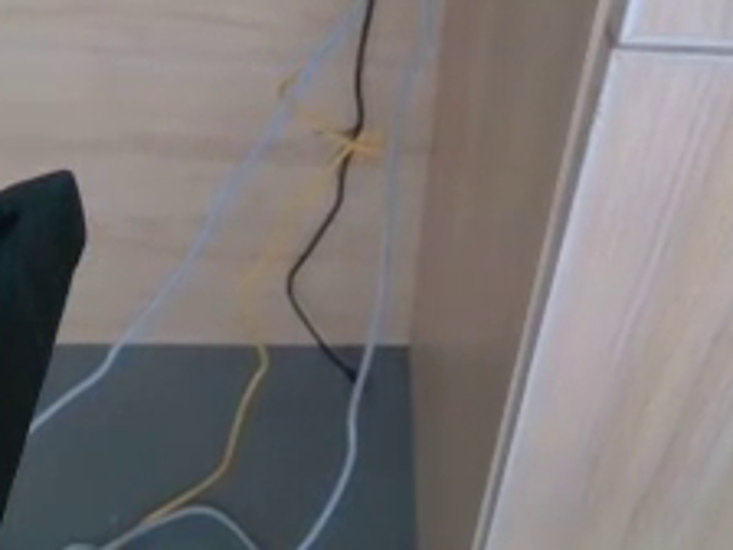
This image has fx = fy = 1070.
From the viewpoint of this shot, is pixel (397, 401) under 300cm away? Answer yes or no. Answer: Yes
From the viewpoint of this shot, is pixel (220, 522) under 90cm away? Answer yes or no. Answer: No
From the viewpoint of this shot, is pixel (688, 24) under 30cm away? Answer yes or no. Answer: No
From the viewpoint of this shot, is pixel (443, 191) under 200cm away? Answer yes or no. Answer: Yes
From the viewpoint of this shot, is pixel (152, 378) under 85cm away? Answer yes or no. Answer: No
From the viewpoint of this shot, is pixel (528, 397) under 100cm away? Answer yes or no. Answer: Yes
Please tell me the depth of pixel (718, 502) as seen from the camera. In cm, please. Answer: 65.8cm
